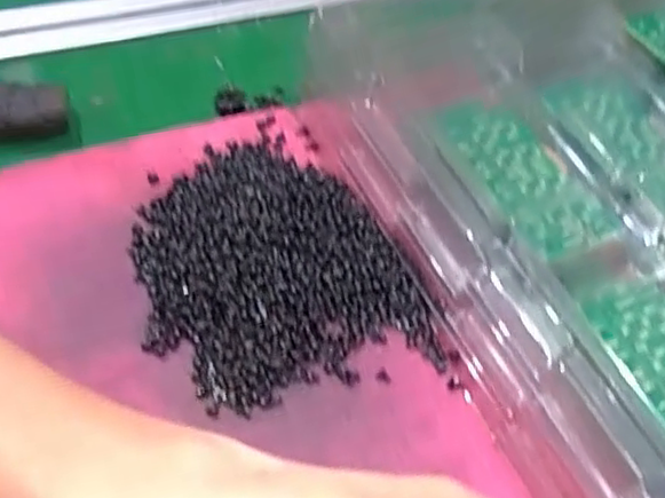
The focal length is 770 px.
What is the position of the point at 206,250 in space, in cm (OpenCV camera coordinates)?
(-5.4, 0.0, 33.9)

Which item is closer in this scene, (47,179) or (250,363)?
(250,363)

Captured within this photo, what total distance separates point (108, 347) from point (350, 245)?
0.112 metres

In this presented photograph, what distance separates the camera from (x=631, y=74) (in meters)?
0.406

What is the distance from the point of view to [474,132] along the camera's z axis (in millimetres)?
367

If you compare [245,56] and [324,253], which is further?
[245,56]

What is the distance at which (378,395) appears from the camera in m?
0.320

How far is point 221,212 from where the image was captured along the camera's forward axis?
0.352 meters

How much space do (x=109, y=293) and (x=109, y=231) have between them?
3.3 cm

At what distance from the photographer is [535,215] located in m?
0.335

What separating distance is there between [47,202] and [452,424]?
209 millimetres

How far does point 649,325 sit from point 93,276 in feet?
0.775

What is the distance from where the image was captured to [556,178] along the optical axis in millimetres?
352

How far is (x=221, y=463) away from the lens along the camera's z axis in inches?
8.36

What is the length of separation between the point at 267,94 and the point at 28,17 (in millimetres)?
149

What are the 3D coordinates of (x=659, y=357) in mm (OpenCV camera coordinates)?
(130, 43, 301)

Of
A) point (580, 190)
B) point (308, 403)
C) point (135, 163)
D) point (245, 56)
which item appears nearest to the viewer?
point (308, 403)

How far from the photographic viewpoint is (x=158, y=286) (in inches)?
13.27

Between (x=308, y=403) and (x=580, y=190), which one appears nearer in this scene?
(x=308, y=403)

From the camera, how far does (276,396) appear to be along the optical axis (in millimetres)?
313

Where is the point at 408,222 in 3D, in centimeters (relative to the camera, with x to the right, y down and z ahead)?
(3.3, -1.2, 33.7)

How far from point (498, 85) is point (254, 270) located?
163 millimetres

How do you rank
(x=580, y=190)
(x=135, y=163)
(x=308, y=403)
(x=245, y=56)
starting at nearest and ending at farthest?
1. (x=308, y=403)
2. (x=580, y=190)
3. (x=135, y=163)
4. (x=245, y=56)
